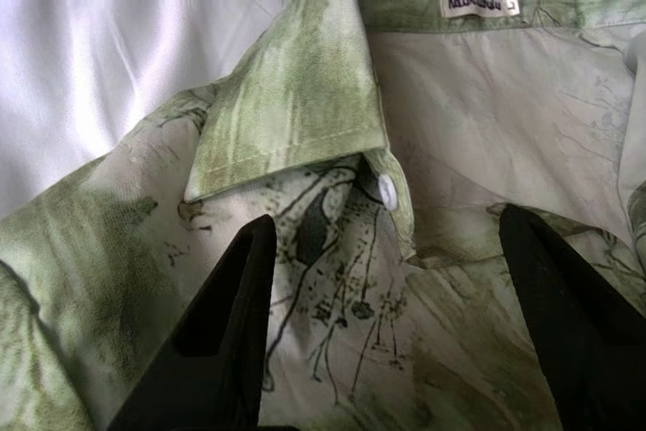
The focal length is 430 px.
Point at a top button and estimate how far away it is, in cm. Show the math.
Pixel: (387, 192)
Endpoints: (383, 173), (391, 211)
Apparent size = √((391 - 383)² + (211 - 173)²) = 39 px
True size ≈ 1.3 cm
Depth = focal length × true size / apparent size = 430 × 1.3 / 39 = 14.3 cm
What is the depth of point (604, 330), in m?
0.085
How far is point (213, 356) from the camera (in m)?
0.081
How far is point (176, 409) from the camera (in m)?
0.072
